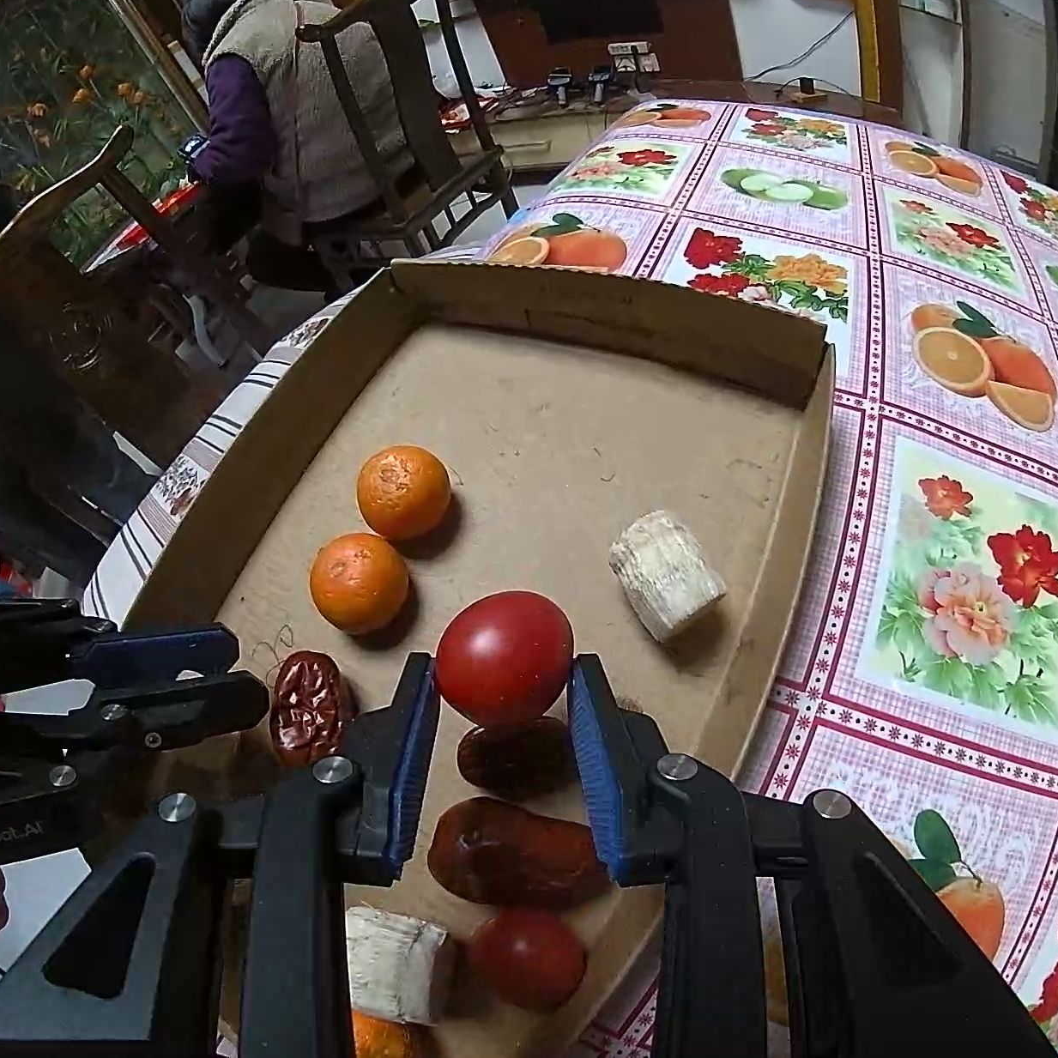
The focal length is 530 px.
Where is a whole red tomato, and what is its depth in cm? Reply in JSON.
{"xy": [502, 664], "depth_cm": 10.7}
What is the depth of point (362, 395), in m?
0.246
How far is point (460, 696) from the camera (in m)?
0.109
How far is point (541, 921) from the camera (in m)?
0.111
